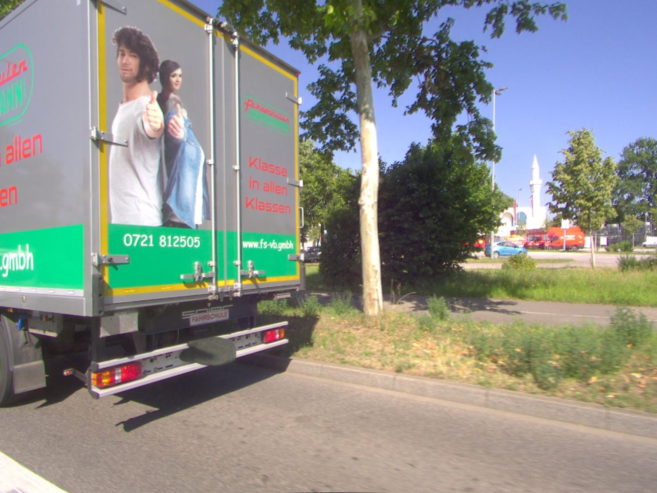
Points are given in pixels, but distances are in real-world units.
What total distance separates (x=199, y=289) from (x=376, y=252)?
3.83 meters

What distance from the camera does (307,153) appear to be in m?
5.04

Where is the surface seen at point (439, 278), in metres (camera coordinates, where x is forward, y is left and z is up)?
(13.61, -3.75, -1.04)

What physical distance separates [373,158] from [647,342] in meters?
4.75

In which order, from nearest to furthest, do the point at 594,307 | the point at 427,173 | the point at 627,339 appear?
the point at 627,339
the point at 594,307
the point at 427,173

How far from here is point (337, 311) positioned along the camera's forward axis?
352 inches

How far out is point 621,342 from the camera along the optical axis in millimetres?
6068

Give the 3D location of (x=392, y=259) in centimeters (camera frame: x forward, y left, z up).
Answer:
(1395, -221, -44)

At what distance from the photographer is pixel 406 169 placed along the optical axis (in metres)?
12.4

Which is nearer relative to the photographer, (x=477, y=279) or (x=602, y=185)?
(x=477, y=279)

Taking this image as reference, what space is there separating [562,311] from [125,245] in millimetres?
9416

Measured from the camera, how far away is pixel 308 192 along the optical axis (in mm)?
5003

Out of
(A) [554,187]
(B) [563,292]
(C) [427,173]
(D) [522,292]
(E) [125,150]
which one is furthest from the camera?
(A) [554,187]

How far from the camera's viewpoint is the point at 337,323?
7.35 m

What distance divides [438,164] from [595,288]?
18.6 feet

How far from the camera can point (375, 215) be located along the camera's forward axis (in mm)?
6811

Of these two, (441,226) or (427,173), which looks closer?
(427,173)

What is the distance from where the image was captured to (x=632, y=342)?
5700 millimetres

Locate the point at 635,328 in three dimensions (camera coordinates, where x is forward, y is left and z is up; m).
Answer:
(5.65, -4.36, -1.11)

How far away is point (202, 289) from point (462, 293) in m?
10.1

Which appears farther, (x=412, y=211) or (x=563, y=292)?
(x=412, y=211)

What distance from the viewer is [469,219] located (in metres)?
13.8

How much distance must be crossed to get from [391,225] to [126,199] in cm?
1085
